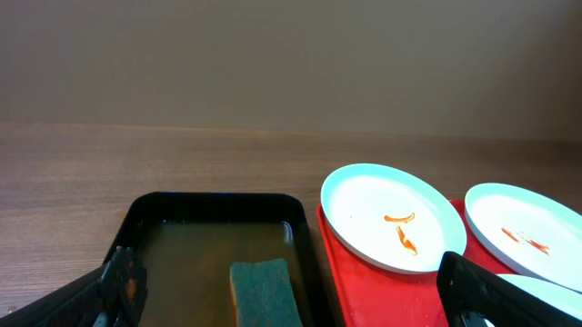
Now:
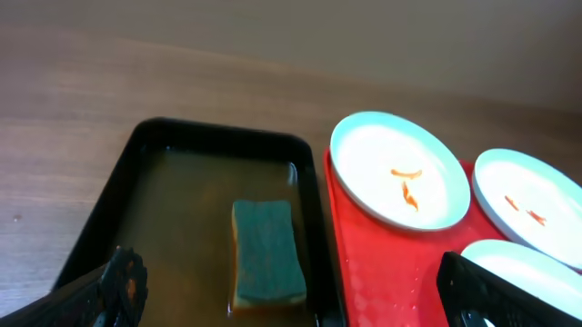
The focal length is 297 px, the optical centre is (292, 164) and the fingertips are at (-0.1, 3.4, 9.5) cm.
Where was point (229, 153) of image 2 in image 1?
[224, 219]
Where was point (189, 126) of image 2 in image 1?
[183, 197]
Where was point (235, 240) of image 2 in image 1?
[235, 303]
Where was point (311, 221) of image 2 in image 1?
[310, 276]
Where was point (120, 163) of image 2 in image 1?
[117, 240]
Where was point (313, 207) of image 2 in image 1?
[310, 263]
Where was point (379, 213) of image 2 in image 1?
[378, 261]
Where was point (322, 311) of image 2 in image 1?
out of view
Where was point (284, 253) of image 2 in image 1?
[284, 312]
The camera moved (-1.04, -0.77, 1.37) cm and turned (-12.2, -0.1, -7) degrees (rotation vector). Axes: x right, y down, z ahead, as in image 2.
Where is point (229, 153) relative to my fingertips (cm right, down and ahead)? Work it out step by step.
Same point in image 1: (224, 219)
Lens distortion: small
Corrected for the turn = (224, 219) rotated by (12.2, 0.1, 7) degrees = (223, 147)
Parallax in x = 223 - 229 = -6 px, too small to triangulate
Depth by eye ~ 34.4 cm
Right of the camera = (x - centre x) * depth / focal length = (229 - 292) * 34.4 / 297 = -7.3 cm
Down from the camera = (y - centre y) * depth / focal length = (153 - 164) * 34.4 / 297 = -1.3 cm
Offset = (right, down, depth) - fingertips = (-7.3, -1.3, 34.4) - (-0.1, 3.4, 9.5) = (-7.2, -4.7, 24.9) cm
Would the fingertips close on that exact spot? no
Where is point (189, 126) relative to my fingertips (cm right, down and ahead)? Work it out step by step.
Same point in image 1: (183, 197)
Lens distortion: small
Corrected for the turn = (183, 197) rotated by (12.2, 0.1, 7) degrees = (184, 120)
Parallax in y = 120 - 126 = -6 px, too small to triangulate
Depth by eye ~ 31.7 cm
Right of the camera = (x - centre x) * depth / focal length = (189 - 292) * 31.7 / 297 = -11.0 cm
Down from the camera = (y - centre y) * depth / focal length = (126 - 164) * 31.7 / 297 = -4.1 cm
Offset = (right, down, depth) - fingertips = (-11.0, -4.1, 31.7) - (-0.1, 3.4, 9.5) = (-10.9, -7.5, 22.2) cm
Would the fingertips close on that exact spot? no
